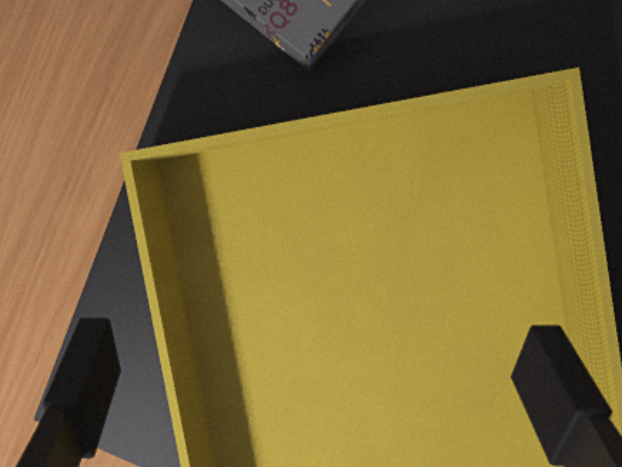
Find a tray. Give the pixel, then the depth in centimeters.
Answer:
[377, 313], 27.4 centimeters

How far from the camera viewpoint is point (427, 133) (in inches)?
10.28

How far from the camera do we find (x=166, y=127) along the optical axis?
10.38 inches

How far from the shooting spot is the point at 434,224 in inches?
10.53

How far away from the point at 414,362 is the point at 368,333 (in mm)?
27

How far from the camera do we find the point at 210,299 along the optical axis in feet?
0.897

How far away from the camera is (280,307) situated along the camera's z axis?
0.899 feet

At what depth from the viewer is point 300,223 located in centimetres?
26.8

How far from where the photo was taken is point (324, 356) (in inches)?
10.92

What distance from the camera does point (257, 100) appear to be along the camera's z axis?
262 mm

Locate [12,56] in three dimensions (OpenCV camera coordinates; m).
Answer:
(-0.158, -0.093, 0.260)

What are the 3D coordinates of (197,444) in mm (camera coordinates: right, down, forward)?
(-56, 104, 261)
